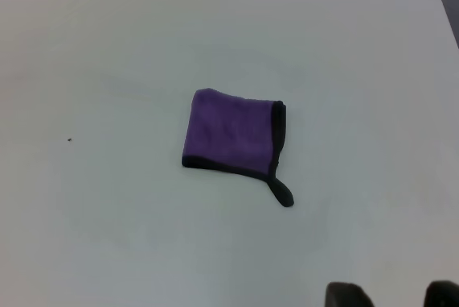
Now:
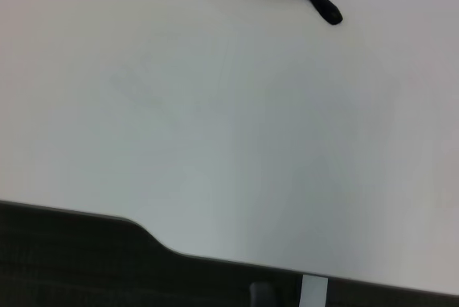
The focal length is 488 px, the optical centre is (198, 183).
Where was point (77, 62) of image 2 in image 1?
[44, 204]
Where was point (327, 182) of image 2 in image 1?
[281, 293]
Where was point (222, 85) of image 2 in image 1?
[177, 214]
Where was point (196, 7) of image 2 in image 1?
[150, 152]
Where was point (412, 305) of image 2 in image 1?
out of view
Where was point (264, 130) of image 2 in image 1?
[218, 251]
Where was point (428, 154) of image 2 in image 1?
[366, 261]
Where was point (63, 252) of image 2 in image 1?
out of view
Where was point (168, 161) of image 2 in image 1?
[131, 286]
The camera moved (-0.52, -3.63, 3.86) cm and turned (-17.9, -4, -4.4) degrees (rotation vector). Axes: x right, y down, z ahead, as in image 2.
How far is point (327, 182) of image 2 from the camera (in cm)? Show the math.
In image 1: (281, 293)
Lens distortion: small
Corrected for the turn = (281, 293) rotated by (17.9, 4, 4.4) degrees = (312, 146)
Parallax in y = 146 - 182 = -36 px
Pixels from centre = 146 - 183 = -37 px
Depth = (focal length * move down - pixels from centre * move ahead) / parallax = (488 * (-3.63) - (-37) * 3.86) / (-36) = (-1771.44 - (-142.82)) / (-36) = -1628.62 / (-36) = 45.2 cm
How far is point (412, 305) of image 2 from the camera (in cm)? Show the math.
In image 1: out of view, so can't triangulate
Estimated depth ~ 138.2 cm
